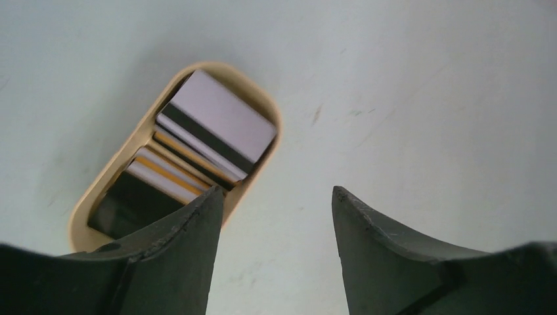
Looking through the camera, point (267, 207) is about 28.5 centimeters away.
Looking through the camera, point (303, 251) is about 29.5 centimeters away.
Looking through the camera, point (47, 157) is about 23.3 centimeters away.
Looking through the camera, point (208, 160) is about 23.7 centimeters away.
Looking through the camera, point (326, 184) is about 30.2 centimeters away.
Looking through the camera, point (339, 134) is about 30.7 centimeters away.
